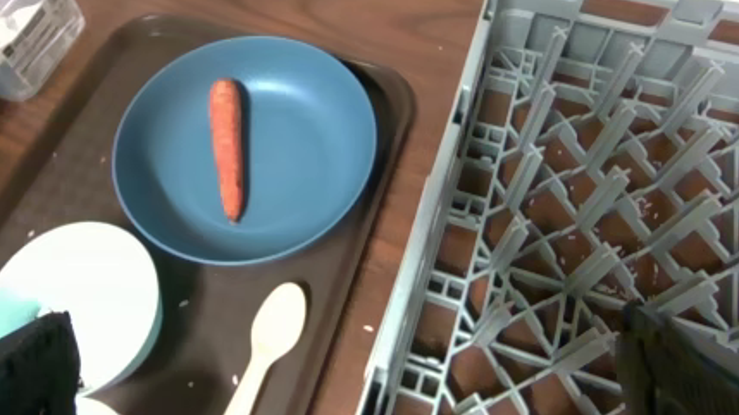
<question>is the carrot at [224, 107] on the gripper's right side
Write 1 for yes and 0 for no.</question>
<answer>0</answer>
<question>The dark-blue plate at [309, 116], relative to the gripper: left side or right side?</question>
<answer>Left</answer>
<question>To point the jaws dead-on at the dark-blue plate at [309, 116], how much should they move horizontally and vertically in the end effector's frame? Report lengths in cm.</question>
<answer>2.6 cm to the left / 10.1 cm down</answer>
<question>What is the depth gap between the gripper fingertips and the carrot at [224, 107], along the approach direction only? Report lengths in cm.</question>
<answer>Approx. 37.2 cm</answer>
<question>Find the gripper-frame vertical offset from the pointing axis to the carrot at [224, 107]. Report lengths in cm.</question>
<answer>8.9 cm down</answer>
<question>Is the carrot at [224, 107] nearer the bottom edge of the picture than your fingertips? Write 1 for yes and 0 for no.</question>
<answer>0</answer>
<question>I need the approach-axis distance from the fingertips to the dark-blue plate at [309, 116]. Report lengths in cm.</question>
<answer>Approx. 38.5 cm</answer>
